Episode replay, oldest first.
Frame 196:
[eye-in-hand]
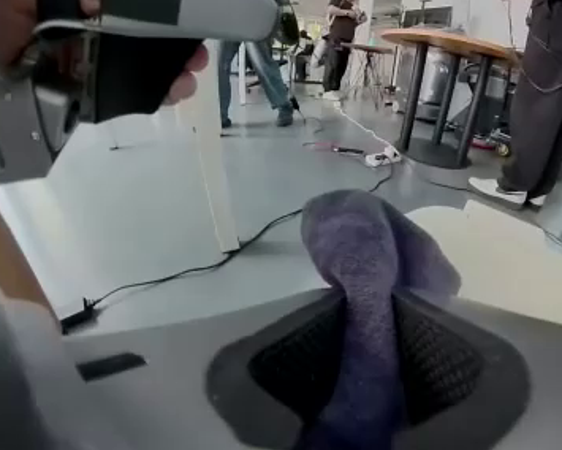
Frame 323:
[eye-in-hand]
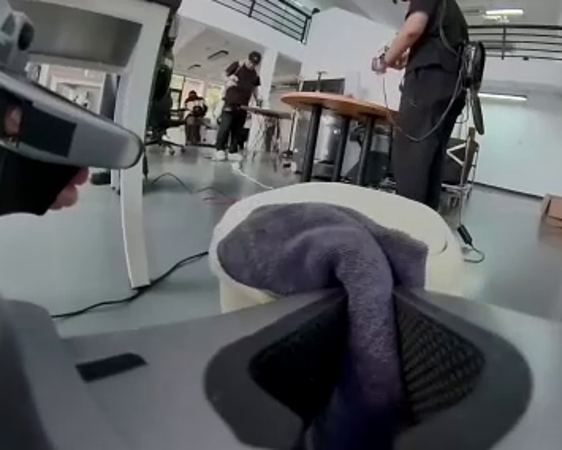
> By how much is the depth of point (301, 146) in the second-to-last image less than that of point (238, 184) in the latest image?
2.2 ft
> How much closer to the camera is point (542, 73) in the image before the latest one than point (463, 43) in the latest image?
1.1 ft
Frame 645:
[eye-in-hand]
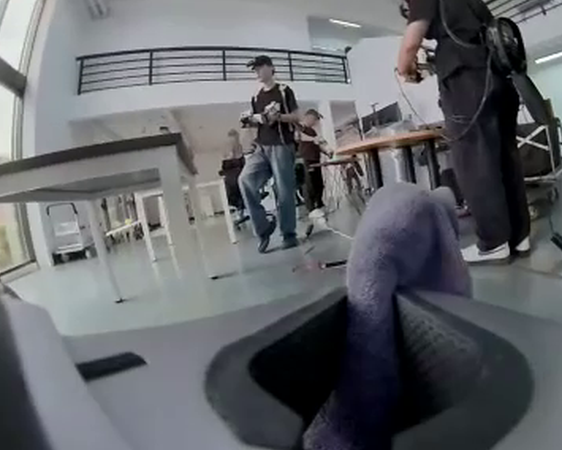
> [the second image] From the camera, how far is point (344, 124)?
Approximately 6.0 ft
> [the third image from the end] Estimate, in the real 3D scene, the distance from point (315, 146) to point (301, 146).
Approximately 0.3 ft
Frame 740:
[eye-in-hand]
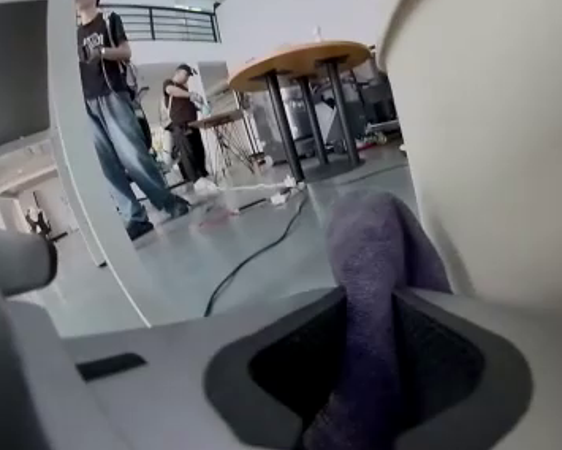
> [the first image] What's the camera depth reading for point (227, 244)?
Approximately 2.4 ft
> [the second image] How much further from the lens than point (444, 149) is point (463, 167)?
Approximately 3.1 ft
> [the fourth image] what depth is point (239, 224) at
Approximately 3.8 ft
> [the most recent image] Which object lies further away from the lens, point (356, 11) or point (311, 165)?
Point (356, 11)
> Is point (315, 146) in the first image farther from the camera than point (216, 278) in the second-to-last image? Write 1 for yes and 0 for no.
0
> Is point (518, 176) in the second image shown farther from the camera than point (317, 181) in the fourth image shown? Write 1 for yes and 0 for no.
1
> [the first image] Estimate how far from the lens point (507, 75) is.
Approximately 3.2 ft
